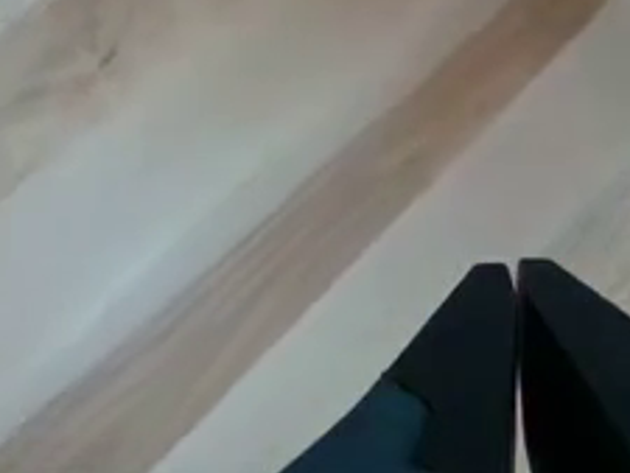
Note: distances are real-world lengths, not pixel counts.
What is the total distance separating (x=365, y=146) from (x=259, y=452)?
104mm

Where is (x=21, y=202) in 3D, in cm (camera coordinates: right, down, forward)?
(-8.6, -1.1, 28.2)

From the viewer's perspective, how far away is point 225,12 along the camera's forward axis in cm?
31.4

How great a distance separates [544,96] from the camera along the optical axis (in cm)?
32.8

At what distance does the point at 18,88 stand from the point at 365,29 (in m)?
0.118

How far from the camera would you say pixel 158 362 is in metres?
0.276

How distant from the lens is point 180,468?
268mm

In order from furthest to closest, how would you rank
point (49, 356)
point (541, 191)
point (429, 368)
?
1. point (541, 191)
2. point (49, 356)
3. point (429, 368)

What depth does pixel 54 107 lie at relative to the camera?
0.293m

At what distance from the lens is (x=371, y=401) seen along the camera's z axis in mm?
72

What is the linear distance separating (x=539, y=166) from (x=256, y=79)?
105mm

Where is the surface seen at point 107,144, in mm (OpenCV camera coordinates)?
(-64, -30, 293)

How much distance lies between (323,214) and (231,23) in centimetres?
7.5

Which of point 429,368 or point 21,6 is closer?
point 429,368

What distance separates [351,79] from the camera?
1.035 ft

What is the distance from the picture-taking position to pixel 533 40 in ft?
1.100

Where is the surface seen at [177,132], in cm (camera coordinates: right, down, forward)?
(-4.3, -3.4, 29.8)

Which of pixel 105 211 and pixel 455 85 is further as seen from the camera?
pixel 455 85

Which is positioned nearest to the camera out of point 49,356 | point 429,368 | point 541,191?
point 429,368

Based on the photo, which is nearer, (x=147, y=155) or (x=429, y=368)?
(x=429, y=368)

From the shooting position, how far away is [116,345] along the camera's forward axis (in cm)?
27.5
